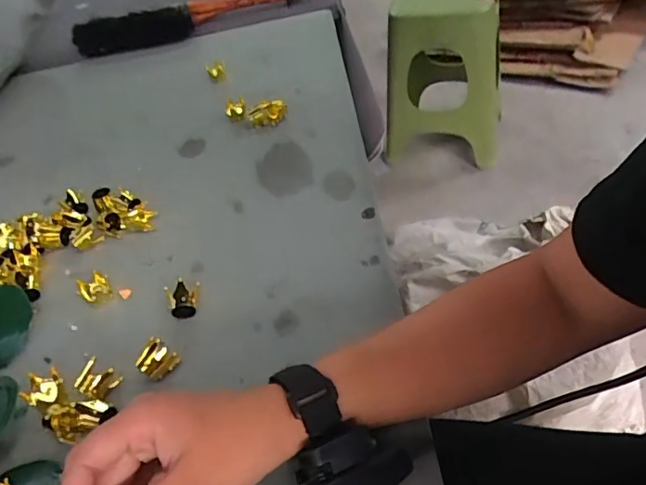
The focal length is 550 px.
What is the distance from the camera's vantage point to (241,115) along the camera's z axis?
683 mm

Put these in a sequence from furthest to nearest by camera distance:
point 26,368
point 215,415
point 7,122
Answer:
point 7,122 > point 26,368 > point 215,415

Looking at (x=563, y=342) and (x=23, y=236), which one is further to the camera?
(x=23, y=236)

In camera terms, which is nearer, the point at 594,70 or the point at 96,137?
the point at 96,137

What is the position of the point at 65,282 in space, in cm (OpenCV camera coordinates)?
(-24.2, 3.8, 51.4)

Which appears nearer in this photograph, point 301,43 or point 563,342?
point 563,342

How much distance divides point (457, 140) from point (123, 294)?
1.36 meters

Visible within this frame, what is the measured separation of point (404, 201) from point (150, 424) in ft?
4.45

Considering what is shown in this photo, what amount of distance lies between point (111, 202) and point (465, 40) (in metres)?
1.19

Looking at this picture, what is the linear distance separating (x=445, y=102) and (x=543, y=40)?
0.35 metres

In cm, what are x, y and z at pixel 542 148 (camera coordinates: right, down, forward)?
(68.3, -29.3, 169.9)

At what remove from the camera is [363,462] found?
0.967 ft

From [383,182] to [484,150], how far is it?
0.33 meters

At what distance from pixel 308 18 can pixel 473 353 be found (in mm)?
728

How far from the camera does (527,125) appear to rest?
1.68m

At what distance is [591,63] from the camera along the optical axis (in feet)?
5.69

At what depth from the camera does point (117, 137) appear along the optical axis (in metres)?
0.71

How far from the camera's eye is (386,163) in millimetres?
1612

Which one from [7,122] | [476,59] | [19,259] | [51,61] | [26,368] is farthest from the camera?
[476,59]

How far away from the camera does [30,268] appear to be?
0.51 metres

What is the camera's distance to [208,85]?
0.76 m

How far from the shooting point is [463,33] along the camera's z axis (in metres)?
1.45

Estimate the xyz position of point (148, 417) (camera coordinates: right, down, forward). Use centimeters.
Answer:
(-8.8, 8.8, 27.5)
